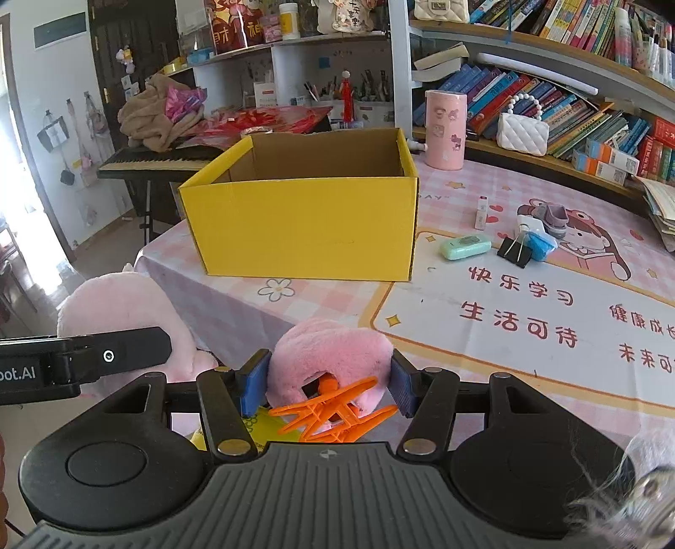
Q: Give the depth of point column 531, row 193 relative to the camera. Give it in cm.
A: Approximately 50.1 centimeters.
Q: Is point column 383, row 210 nearer the camera than point column 123, row 229, or is it the reverse?
A: Point column 383, row 210 is closest.
Q: Guess how far point column 525, row 286 is from the lens. Give it in cm.
A: It's about 30.8 centimeters away.
Q: Order point column 594, row 226 and point column 547, row 112 by distance to the camera: which is closest?
A: Point column 594, row 226 is nearer the lens.
